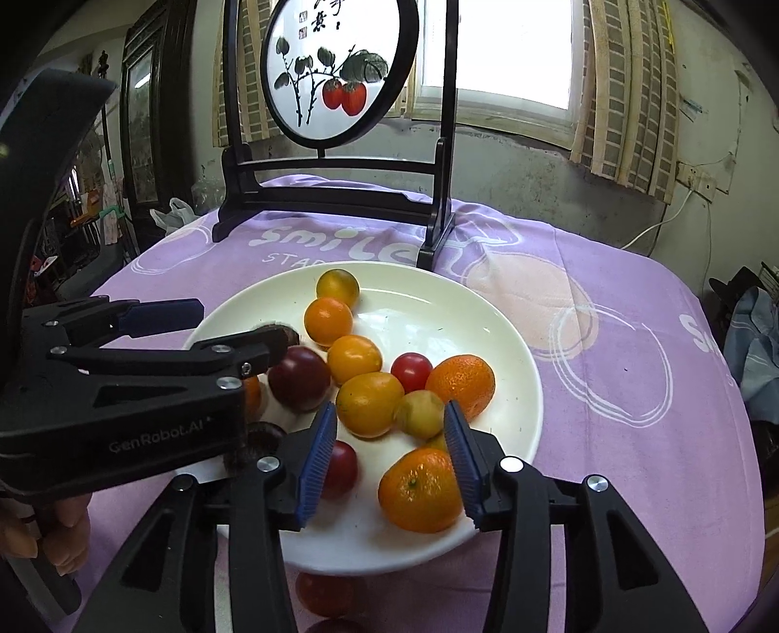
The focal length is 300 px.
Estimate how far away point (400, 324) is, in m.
0.254
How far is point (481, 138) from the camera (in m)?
0.757
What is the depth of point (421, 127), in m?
0.798
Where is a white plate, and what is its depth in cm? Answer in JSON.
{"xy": [491, 326], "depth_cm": 22.8}
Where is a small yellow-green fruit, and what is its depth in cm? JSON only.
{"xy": [419, 413], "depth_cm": 14.6}
